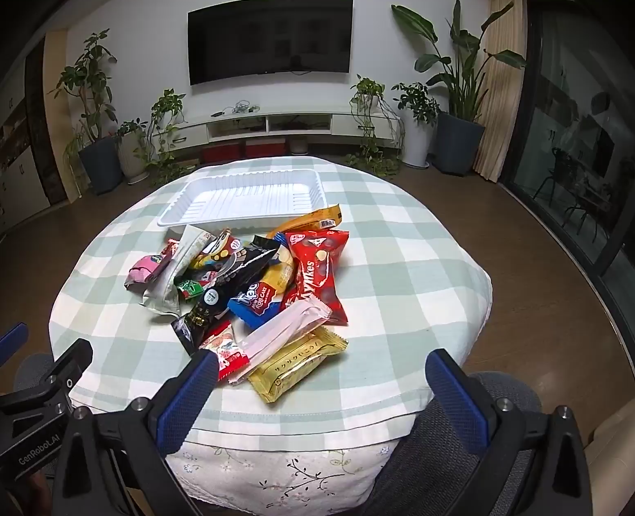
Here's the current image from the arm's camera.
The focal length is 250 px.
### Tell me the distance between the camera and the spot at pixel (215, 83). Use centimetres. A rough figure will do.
161

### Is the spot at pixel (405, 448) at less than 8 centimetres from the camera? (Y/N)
N

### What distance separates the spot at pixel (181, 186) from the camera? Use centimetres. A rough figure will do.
52

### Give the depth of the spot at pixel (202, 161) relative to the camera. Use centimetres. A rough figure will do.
188

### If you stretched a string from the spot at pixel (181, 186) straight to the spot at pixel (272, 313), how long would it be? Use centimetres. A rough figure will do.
46

